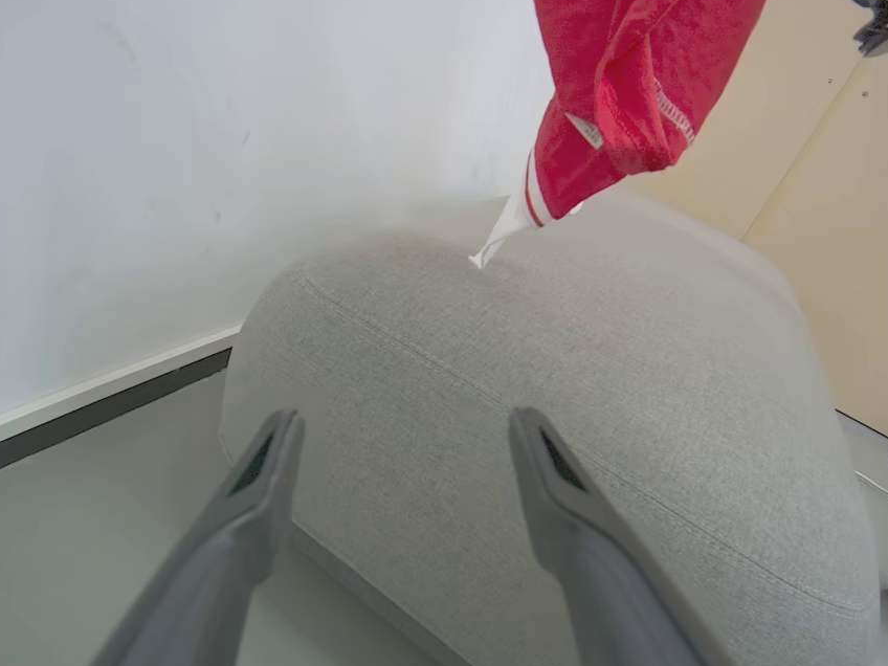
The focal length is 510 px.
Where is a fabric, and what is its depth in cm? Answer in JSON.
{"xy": [627, 326], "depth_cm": 46.1}
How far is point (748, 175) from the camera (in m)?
1.40
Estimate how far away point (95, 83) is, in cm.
43.5
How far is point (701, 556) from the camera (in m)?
0.33
